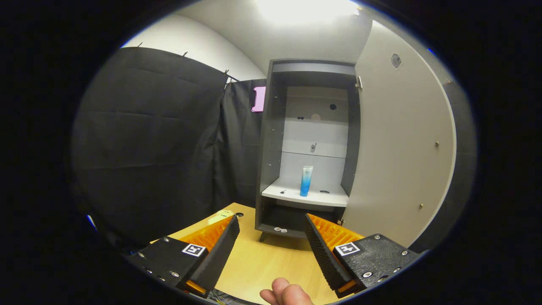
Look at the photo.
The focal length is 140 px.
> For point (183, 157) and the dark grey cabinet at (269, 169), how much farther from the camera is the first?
29.0cm.
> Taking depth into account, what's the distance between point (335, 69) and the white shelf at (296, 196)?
58.5cm.
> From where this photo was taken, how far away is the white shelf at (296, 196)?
49.5cm.
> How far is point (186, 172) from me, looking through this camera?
87.6cm.
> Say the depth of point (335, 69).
39.0cm.
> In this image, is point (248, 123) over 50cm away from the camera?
Yep.
